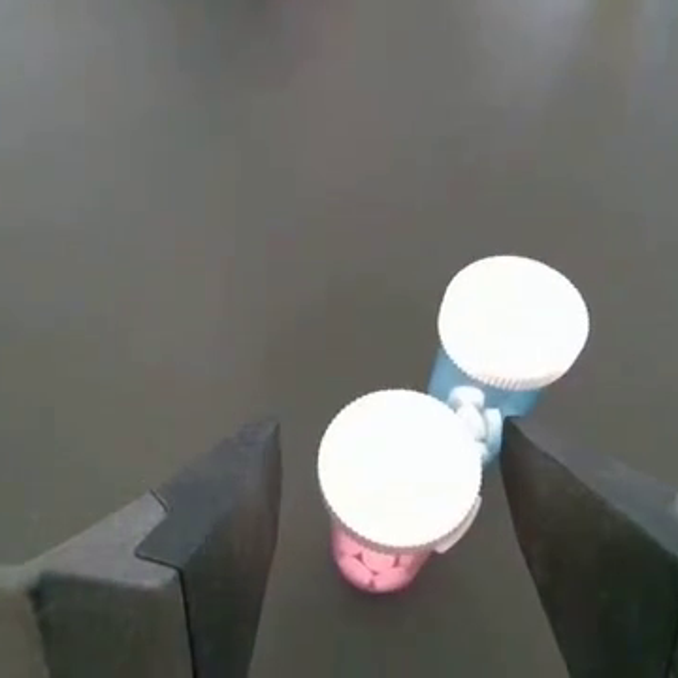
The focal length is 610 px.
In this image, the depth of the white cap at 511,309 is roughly 0.113 metres.
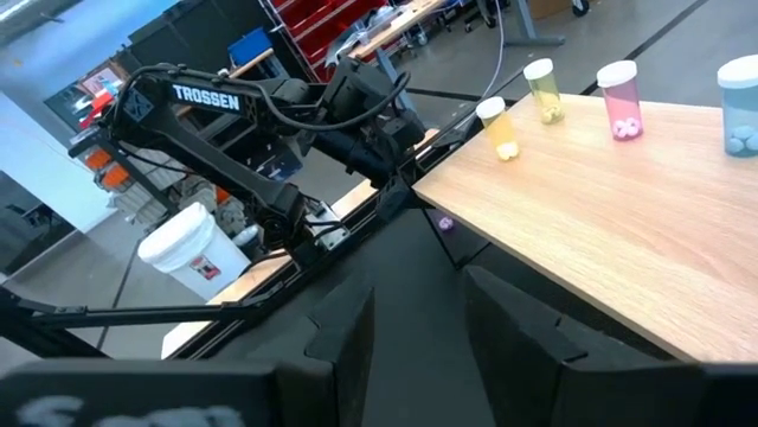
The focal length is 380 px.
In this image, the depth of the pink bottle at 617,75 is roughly 0.295 metres.
